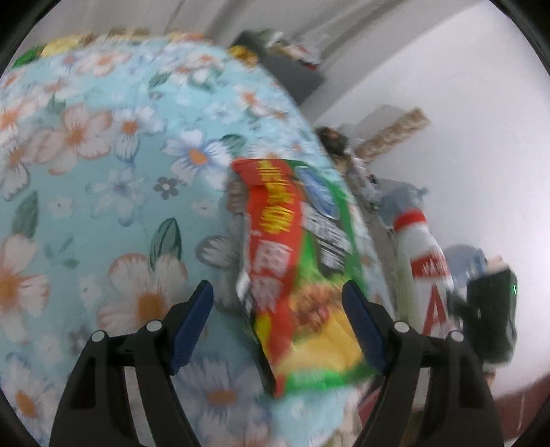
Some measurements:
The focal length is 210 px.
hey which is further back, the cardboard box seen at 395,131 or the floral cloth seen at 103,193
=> The cardboard box, I'd say.
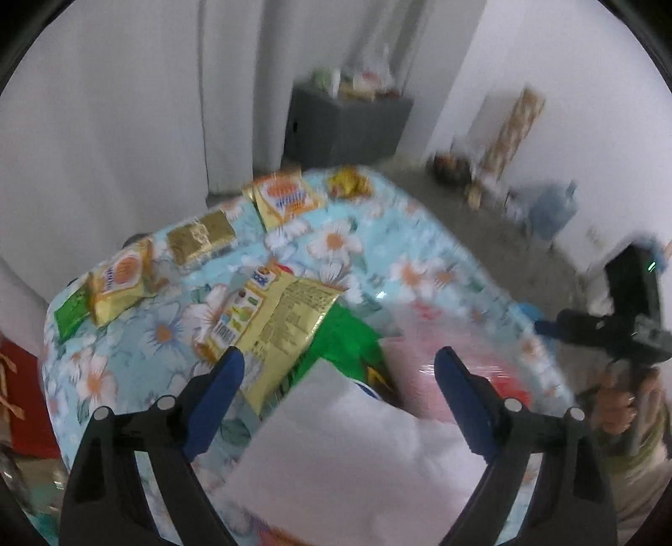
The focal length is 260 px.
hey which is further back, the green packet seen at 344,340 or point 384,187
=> Point 384,187, I'd say.
